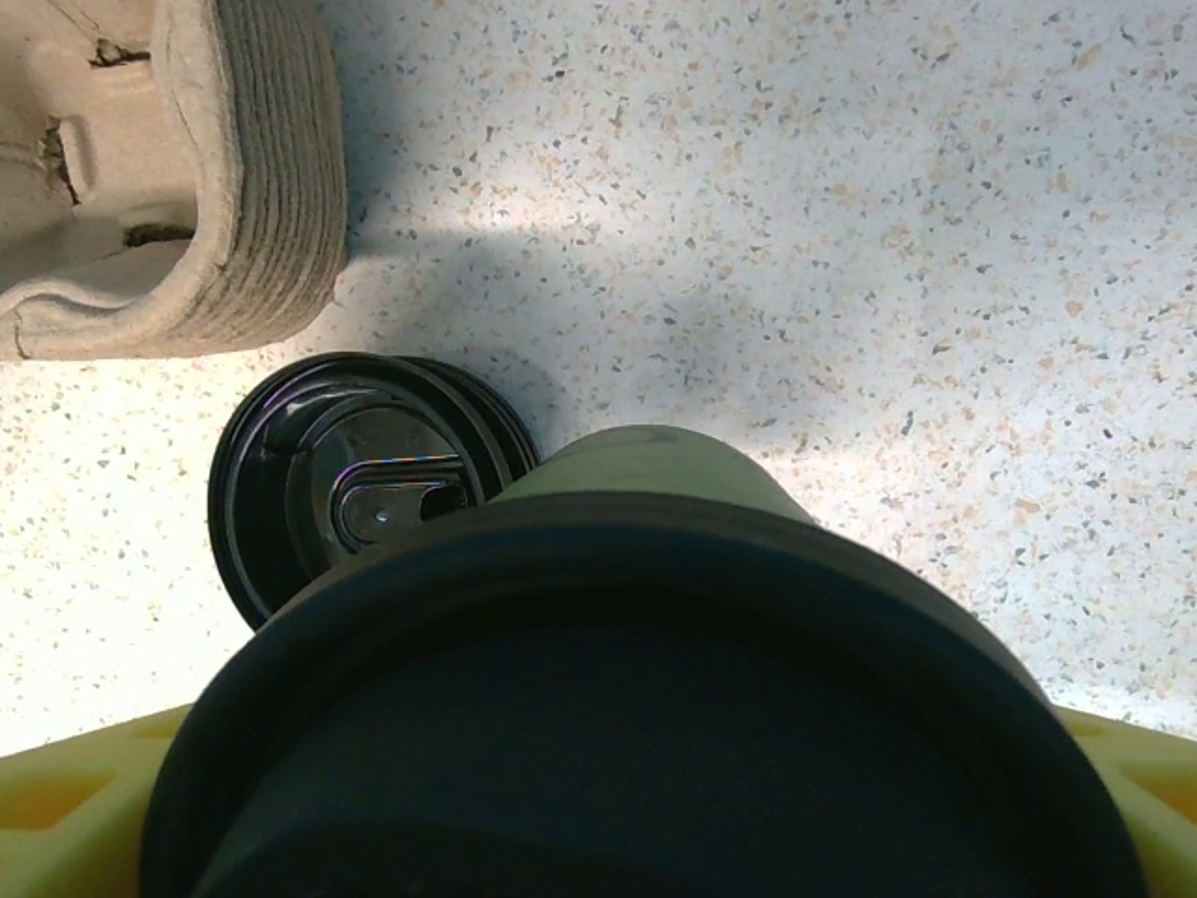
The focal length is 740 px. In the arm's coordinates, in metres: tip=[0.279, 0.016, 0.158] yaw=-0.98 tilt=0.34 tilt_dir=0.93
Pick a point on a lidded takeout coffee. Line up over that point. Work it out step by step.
Lidded takeout coffee: pixel (646, 749)
Going straight down, the gripper lands at: (663, 499)
Gap right in the image ≈ 0.007 m, after correcting for the viewing angle (in raw pixels, the point is left of the landing spot)
Gap up in the image ≈ 0.018 m, after correcting for the viewing angle (in raw pixels, the point is below the landing spot)
Image right, in the arm's axes = (cos(yaw), sin(yaw)) = (cos(-0.98), sin(-0.98)) = (0.557, -0.830)
Image up, in the arm's axes = (-sin(yaw), cos(yaw)) = (0.830, 0.557)
Move = gap right * image right + gap up * image up = 0.007 * (0.557, -0.830) + 0.018 * (0.830, 0.557) = (0.019, 0.004) m
New position = tip + move = (0.279, 0.016) + (0.019, 0.004) = (0.298, 0.020) m
Distance to move = sqrt(0.019^2 + 0.004^2) = 0.019 m
Lined up before the move (within 0.02 m)? 0.019 < 0.02, so yes
